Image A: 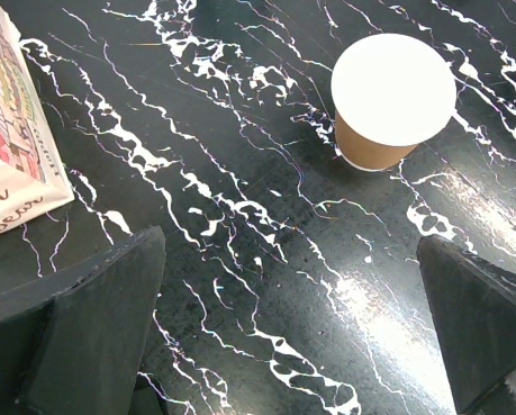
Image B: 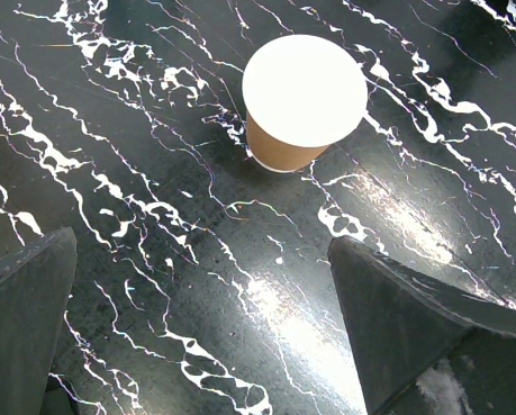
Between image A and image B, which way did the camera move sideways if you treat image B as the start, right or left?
left
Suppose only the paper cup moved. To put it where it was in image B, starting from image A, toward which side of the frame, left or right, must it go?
left
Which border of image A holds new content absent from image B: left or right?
left
